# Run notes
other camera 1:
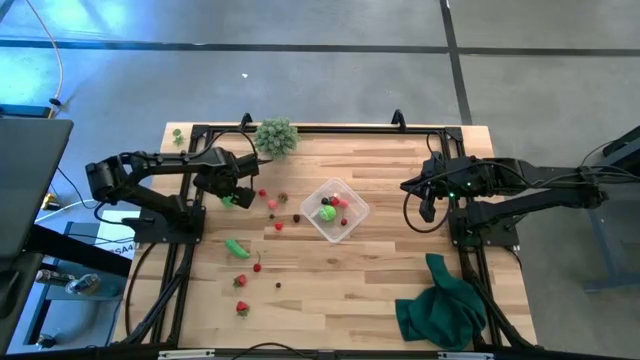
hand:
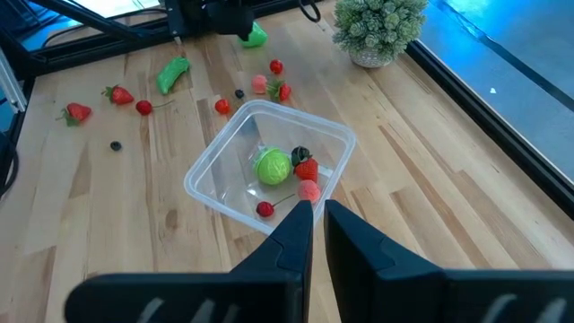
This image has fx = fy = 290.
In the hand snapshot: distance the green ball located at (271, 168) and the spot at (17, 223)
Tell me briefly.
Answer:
37.7 centimetres
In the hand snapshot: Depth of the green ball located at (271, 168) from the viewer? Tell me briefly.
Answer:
Depth: 38.8 centimetres.
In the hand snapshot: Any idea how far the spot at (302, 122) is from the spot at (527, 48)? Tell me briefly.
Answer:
About 216.3 centimetres, straight-line.
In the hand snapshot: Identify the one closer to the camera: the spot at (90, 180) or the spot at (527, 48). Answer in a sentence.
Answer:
The spot at (90, 180) is closer.
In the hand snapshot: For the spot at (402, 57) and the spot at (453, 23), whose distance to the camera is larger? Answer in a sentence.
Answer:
The farther one is the spot at (453, 23).
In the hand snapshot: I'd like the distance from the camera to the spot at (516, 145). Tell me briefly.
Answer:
Approximately 40.6 centimetres.
